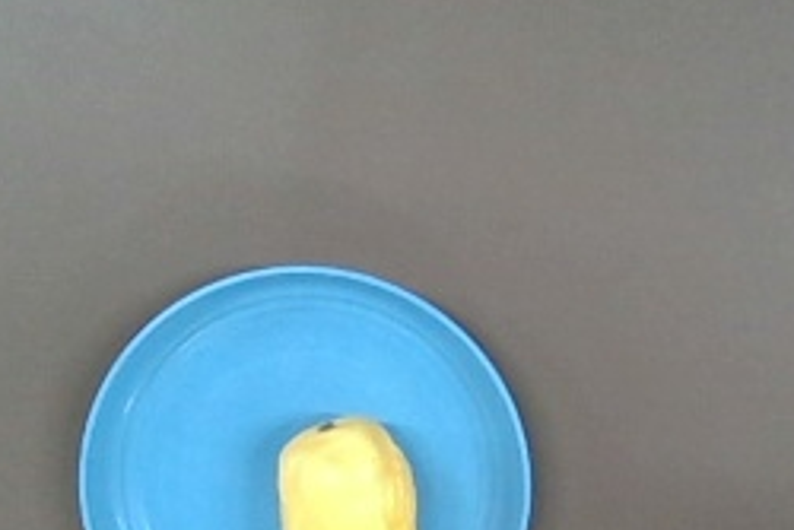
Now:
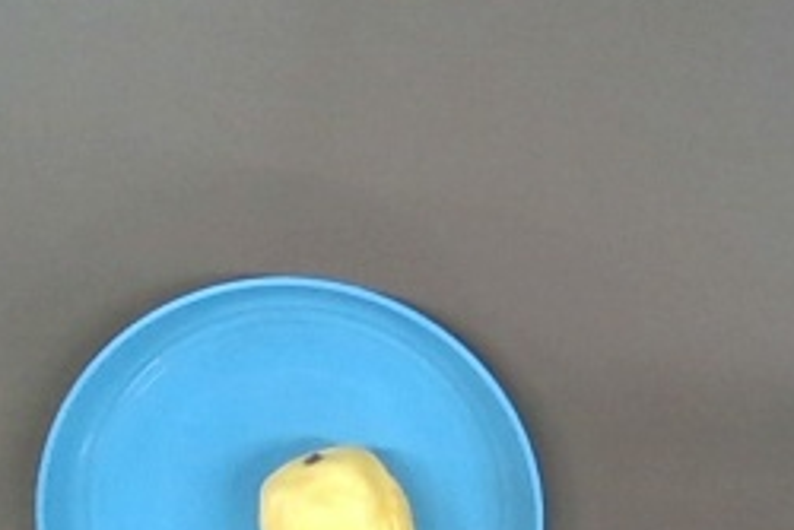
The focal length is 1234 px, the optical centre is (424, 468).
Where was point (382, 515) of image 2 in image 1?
[388, 476]
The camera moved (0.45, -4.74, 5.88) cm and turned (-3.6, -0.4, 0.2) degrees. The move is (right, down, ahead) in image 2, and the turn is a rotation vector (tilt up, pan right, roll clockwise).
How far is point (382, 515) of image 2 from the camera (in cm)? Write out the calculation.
In image 1: (388, 476)
Lens distortion: small
Without the rotation = (388, 476) rotated by (3.6, 0.4, -0.2) degrees = (396, 399)
Parallax in y = 399 - 515 = -116 px
Pixels from centre = 399 - 468 = -69 px
Depth = (focal length * move down - pixels from centre * move ahead) / parallax = (1234 * (-4.74) - (-69) * 5.88) / (-116) = (-5849.16 - (-405.72)) / (-116) = -5443.44 / (-116) = 46.9 cm
